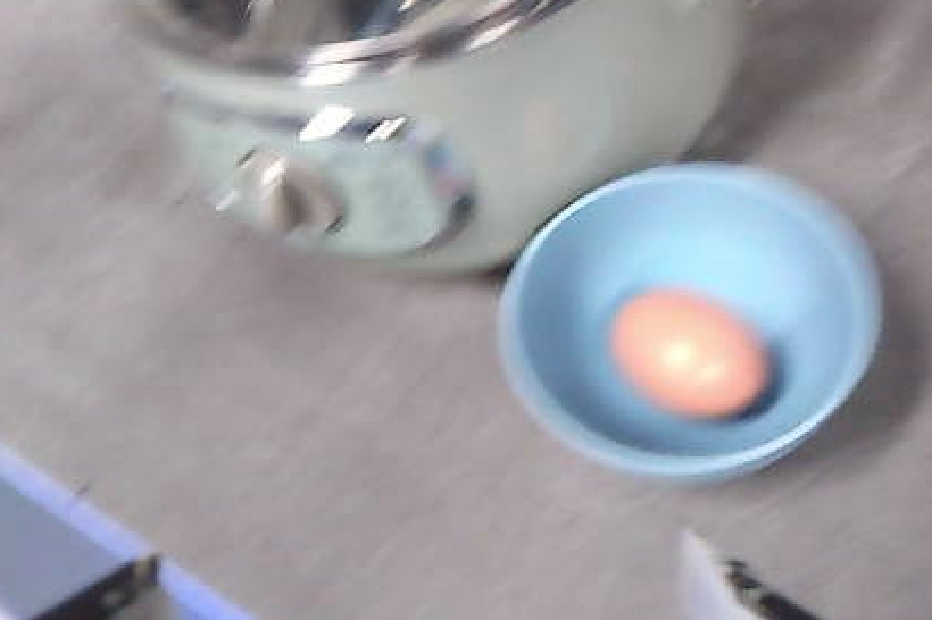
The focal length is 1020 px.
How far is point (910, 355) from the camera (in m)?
0.37
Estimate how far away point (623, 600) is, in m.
0.36
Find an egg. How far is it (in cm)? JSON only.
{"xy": [680, 350], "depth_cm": 35.9}
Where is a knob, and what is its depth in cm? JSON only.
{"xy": [292, 198], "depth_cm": 37.1}
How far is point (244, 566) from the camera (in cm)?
40.1
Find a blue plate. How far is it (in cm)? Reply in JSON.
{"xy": [737, 237], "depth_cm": 37.6}
